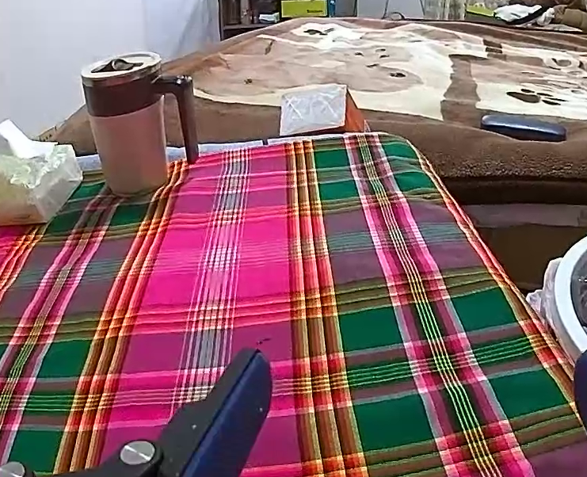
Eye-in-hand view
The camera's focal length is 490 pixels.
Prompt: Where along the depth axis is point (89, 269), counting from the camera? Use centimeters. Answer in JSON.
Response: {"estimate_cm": 38.2}

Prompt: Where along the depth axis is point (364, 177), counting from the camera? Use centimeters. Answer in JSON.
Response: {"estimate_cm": 48.0}

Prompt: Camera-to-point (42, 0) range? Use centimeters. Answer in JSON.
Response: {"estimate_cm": 135.5}

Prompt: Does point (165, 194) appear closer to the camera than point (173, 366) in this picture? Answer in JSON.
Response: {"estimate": false}

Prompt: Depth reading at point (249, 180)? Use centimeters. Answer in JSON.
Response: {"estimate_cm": 49.4}

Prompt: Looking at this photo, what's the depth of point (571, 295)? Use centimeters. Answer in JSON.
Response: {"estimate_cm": 30.5}

